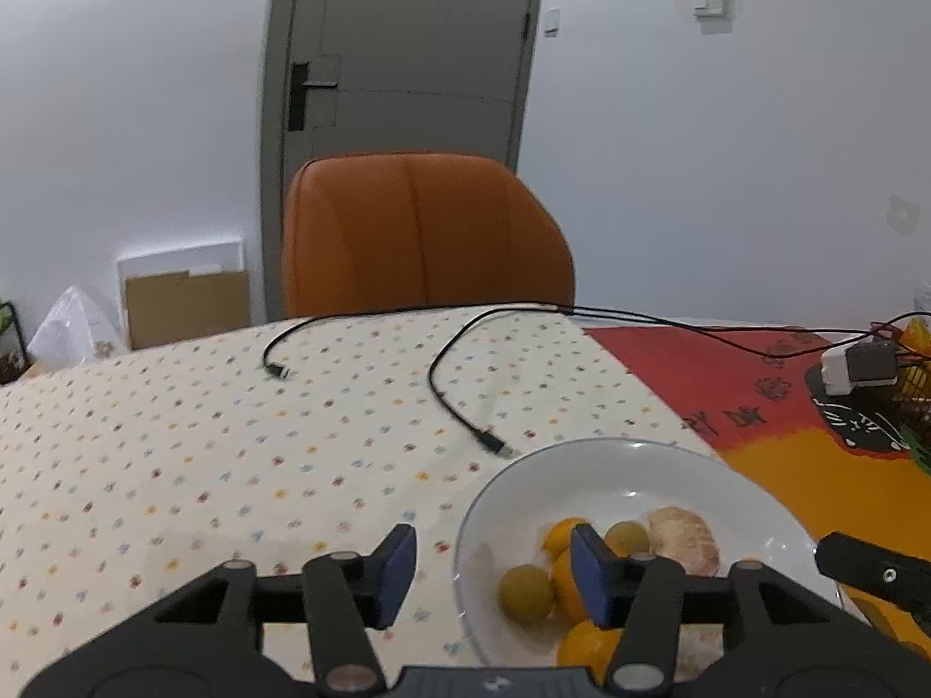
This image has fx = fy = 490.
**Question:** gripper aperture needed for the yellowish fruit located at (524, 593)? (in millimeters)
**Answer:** 25 mm.

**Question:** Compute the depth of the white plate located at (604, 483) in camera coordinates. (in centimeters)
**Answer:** 28.9 cm.

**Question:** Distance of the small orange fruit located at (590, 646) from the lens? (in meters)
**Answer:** 0.182 m.

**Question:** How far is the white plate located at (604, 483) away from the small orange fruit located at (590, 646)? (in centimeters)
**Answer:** 12.3 cm.

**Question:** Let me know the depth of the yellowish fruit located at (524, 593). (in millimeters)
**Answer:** 211 mm.

